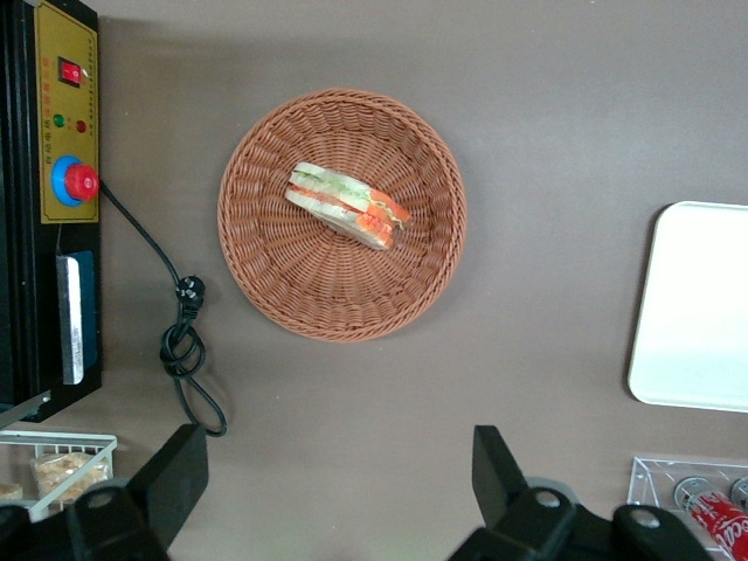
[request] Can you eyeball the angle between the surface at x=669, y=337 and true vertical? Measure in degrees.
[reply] 90°
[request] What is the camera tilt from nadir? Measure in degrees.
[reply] 9°
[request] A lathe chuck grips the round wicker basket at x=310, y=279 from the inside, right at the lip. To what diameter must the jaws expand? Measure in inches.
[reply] 11 inches
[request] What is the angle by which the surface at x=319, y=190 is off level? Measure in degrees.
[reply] 50°
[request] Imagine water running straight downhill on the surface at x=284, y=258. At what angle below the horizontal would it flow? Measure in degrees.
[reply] 3°
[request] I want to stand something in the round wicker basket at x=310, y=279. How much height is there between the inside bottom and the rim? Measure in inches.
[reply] 2 inches
